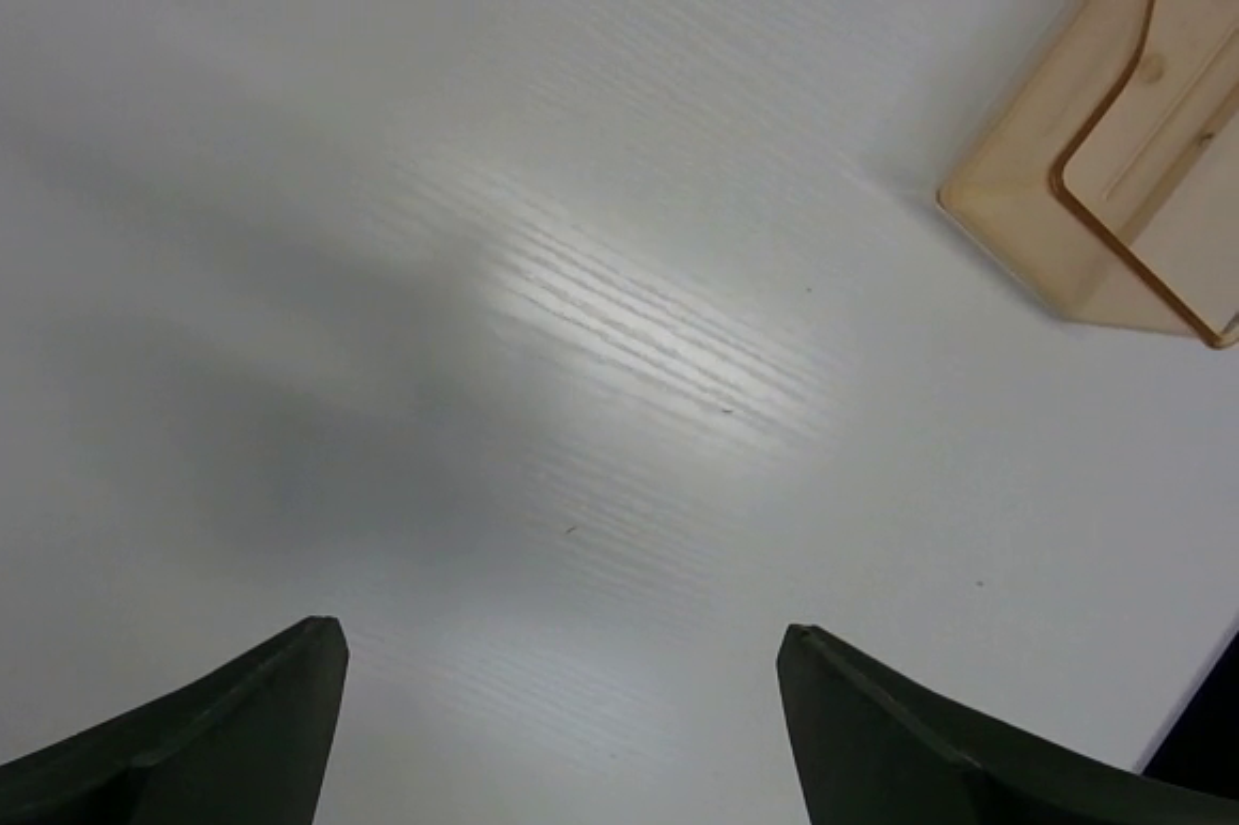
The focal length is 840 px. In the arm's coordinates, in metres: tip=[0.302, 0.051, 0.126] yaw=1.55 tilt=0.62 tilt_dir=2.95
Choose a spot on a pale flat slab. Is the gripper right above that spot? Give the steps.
Pale flat slab: at (1122, 180)
Spot straight below the gripper: (509, 487)
Error right in the picture ≈ 0.211 m
Error up in the picture ≈ 0.101 m
Picture right, in the arm's axes = (cos(yaw), sin(yaw)) = (cos(1.55), sin(1.55)) = (0.021, 1.000)
Picture up, in the arm's axes = (-sin(yaw), cos(yaw)) = (-1.000, 0.021)
Move = error right × picture right + error up × picture up = 0.211 × (0.021, 1.000) + 0.101 × (-1.000, 0.021) = (-0.097, 0.213) m
Goal = tip + move = (0.302, 0.051) + (-0.097, 0.213) = (0.205, 0.264) m
Distance to move = √((-0.097)² + 0.213²) = 0.234 m
Lined up (within 0.02 m)? 0.234 ≥ 0.02, so no
